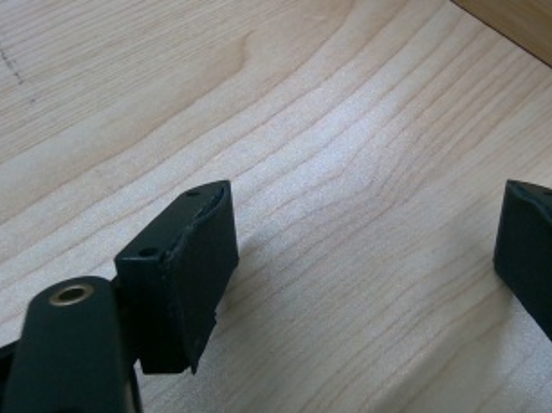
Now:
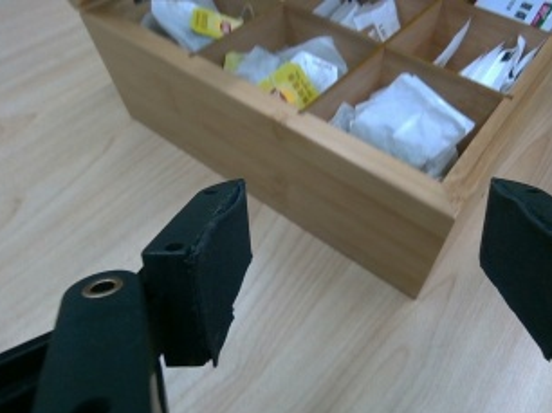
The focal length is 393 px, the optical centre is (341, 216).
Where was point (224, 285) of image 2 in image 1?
on the gripper
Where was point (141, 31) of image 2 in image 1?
out of view
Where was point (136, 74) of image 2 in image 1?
out of view
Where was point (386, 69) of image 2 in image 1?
out of view
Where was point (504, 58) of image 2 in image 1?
out of view
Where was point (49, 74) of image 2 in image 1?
out of view
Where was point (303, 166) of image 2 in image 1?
out of view
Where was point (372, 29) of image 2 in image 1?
out of view
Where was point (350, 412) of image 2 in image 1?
out of view
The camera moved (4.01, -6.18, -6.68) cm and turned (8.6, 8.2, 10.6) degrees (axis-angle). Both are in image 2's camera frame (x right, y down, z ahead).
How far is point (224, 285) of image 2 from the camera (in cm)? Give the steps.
Match in image 1: it moves with the camera, so can't triangulate
Depth by eye ≈ 8.6 cm
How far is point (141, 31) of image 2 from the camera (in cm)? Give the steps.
Match in image 1: out of view, so can't triangulate
Depth by eye ≈ 20.3 cm
